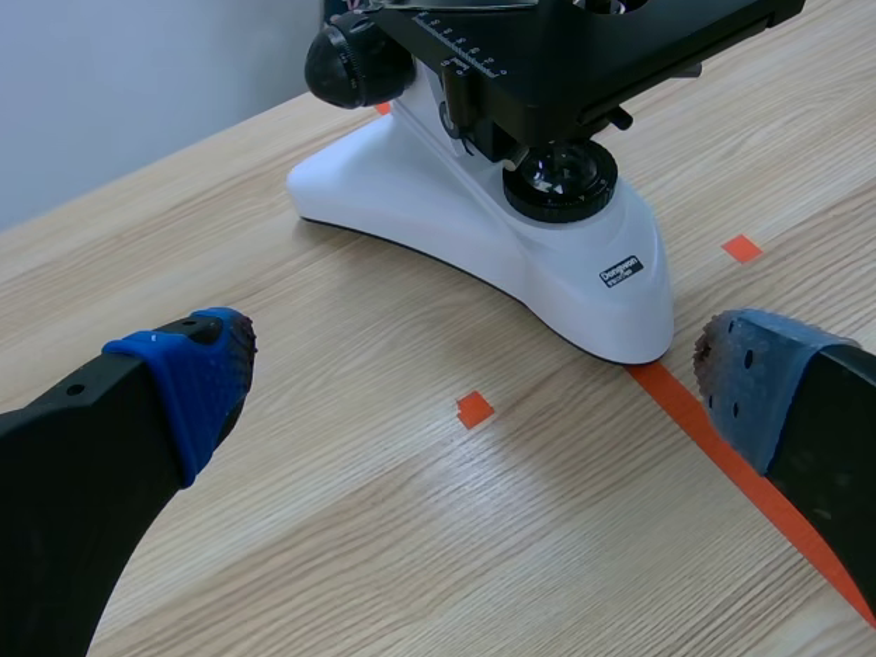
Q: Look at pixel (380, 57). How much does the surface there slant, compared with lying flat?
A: 63°.
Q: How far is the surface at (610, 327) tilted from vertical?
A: 24°.
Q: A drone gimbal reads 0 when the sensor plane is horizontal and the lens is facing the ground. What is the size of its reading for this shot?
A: 35°.
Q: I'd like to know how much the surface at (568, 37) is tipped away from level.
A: 3°.
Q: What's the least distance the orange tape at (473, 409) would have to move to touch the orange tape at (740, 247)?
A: 19.6 centimeters.
